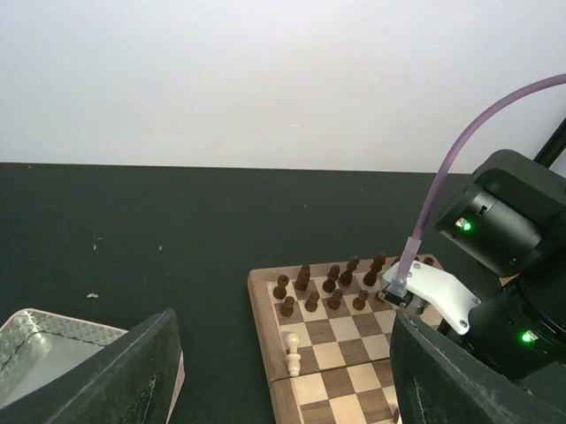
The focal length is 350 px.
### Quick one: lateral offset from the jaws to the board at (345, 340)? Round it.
0.07 meters right

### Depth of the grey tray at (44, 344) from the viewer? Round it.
0.36 meters

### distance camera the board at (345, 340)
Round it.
0.40 meters

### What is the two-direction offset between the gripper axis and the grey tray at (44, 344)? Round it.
0.26 meters left, 0.21 meters down

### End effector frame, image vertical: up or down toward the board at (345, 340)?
down

